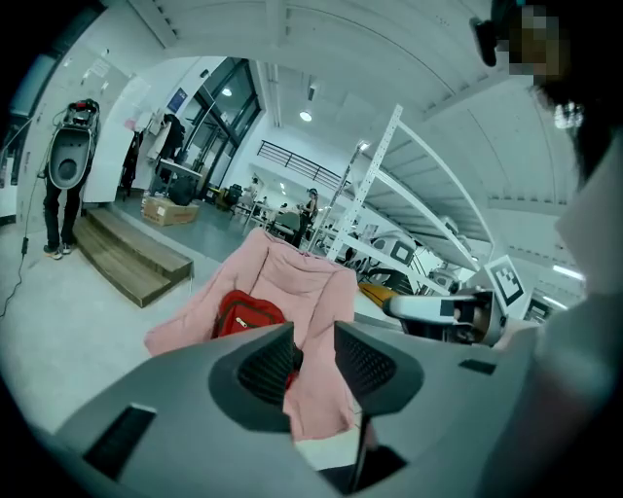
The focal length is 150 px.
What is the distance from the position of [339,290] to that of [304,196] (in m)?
5.86

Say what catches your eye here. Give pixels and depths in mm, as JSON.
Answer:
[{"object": "seat", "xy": [292, 272], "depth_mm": 720}, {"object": "backpack", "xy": [248, 312], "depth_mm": 509}]

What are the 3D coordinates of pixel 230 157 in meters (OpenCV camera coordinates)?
(-3.008, -3.412, 4.470)

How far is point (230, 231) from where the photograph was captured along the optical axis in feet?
8.52

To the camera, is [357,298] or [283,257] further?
[357,298]

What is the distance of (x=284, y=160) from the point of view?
550.9 centimetres

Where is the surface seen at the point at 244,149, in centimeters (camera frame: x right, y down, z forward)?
(-248.2, -371.3, 453.0)

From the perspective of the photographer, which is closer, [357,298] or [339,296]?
[339,296]

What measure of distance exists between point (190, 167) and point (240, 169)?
2110 millimetres

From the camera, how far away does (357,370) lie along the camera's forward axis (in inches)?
3.22

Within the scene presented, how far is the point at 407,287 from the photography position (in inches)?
158.69

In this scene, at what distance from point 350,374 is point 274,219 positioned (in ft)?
8.78

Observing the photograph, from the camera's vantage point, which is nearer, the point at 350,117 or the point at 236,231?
the point at 236,231

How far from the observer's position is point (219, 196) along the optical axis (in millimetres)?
4233

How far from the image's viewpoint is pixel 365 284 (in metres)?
1.27

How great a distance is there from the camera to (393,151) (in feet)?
3.13

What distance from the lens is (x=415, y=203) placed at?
78.7cm

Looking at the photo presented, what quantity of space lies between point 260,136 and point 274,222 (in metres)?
4.91
